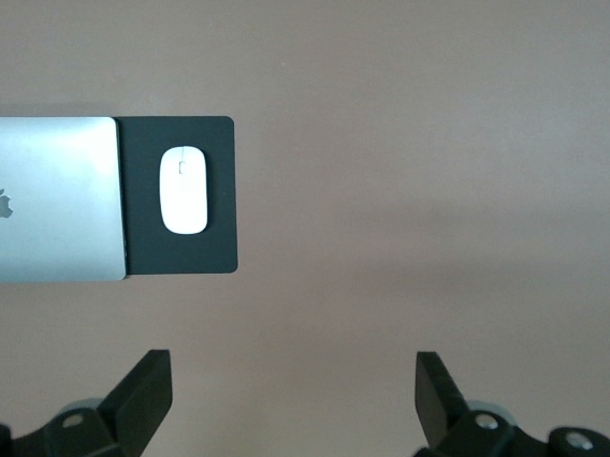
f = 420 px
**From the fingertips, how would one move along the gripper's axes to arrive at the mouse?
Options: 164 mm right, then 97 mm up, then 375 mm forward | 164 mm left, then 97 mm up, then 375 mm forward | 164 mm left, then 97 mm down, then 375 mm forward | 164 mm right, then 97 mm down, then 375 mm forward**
164 mm left, then 97 mm up, then 375 mm forward

